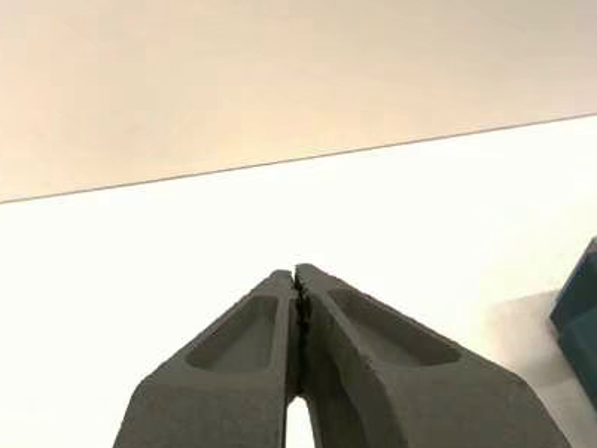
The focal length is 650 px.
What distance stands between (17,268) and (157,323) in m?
0.124

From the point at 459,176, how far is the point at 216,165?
0.688ft

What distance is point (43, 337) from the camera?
1.480ft

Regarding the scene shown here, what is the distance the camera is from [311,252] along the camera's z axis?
0.508 metres

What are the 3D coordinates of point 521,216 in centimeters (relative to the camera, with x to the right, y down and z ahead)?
(18.0, -0.7, 53.7)

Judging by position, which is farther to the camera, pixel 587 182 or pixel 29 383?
pixel 587 182

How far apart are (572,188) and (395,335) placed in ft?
1.663

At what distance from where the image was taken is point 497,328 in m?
0.471

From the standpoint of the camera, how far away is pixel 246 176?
21.92 inches

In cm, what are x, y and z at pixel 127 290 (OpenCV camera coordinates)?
(-12.8, 5.0, 47.9)

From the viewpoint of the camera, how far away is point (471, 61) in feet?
1.770

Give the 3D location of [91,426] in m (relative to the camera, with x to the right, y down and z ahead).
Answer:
(-0.133, 0.130, 0.413)

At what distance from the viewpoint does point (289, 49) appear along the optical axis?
491 millimetres

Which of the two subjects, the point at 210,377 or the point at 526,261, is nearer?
the point at 210,377

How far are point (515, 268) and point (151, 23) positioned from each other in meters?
0.327

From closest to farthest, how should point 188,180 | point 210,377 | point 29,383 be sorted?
point 210,377 < point 29,383 < point 188,180

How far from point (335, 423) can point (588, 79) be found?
557 millimetres

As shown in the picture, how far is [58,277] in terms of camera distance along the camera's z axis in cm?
48.3

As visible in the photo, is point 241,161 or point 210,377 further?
point 241,161

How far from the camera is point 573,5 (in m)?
0.519

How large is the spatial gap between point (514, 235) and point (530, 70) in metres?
0.148

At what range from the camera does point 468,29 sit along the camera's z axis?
51.3 cm

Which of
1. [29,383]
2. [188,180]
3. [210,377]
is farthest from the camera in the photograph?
[188,180]
